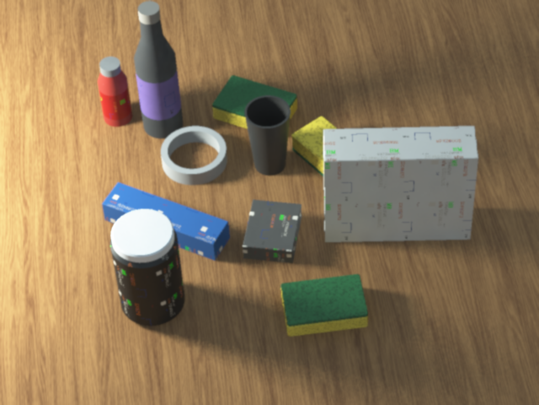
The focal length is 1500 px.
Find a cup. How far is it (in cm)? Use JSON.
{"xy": [268, 132], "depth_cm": 210.1}
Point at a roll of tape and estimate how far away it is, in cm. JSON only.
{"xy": [199, 173], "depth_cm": 215.7}
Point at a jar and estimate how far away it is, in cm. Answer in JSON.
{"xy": [147, 267], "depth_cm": 191.1}
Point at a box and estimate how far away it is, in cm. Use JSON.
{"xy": [184, 219], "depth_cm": 208.3}
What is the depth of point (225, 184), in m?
2.174
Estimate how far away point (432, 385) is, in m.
1.932
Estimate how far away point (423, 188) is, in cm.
200.9
